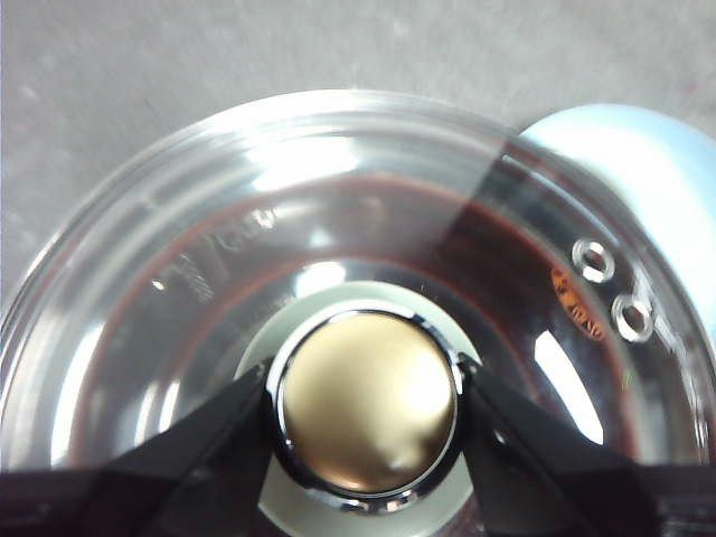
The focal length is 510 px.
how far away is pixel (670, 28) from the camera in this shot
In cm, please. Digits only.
44.0

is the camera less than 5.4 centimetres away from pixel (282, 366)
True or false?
false

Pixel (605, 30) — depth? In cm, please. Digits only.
43.6

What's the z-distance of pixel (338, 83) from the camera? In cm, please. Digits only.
40.2

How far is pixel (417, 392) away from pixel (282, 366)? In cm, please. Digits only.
2.9

